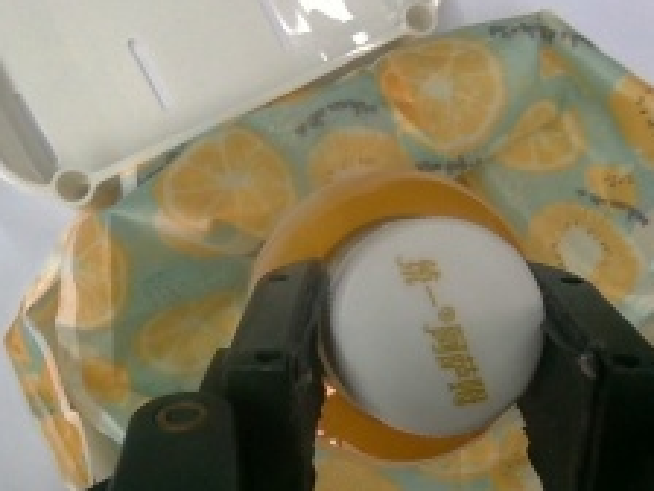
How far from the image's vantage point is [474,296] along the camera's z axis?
0.302ft

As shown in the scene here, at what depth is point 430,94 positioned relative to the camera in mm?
257

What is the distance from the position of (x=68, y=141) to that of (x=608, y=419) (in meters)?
0.274

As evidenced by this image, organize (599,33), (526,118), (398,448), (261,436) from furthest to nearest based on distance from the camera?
1. (599,33)
2. (526,118)
3. (398,448)
4. (261,436)

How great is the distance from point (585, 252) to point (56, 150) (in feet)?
0.761

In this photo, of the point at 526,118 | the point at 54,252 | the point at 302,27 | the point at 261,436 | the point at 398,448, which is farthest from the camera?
the point at 302,27

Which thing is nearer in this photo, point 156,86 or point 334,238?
point 334,238

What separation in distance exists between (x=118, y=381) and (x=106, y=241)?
0.070 m

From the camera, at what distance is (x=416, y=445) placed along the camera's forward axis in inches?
4.57

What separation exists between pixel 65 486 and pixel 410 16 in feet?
0.836

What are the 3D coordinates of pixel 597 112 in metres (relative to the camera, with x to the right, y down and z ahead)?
(0.113, -0.055, 0.263)

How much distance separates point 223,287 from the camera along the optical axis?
26.6 centimetres

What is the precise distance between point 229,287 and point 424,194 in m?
0.155

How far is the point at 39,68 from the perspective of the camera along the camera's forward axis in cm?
29.5

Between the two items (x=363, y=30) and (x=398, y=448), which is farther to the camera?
(x=363, y=30)

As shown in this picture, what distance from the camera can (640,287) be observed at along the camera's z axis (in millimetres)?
238

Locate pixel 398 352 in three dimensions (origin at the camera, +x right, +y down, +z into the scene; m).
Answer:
(0.010, 0.015, 0.090)

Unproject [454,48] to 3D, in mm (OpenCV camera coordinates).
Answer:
(51, -79, 258)

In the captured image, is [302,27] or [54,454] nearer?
[54,454]

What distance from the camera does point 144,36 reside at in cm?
30.2

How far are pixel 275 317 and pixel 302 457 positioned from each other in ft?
0.064

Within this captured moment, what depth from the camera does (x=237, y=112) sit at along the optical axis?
26.2cm

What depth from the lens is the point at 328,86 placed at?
258 millimetres
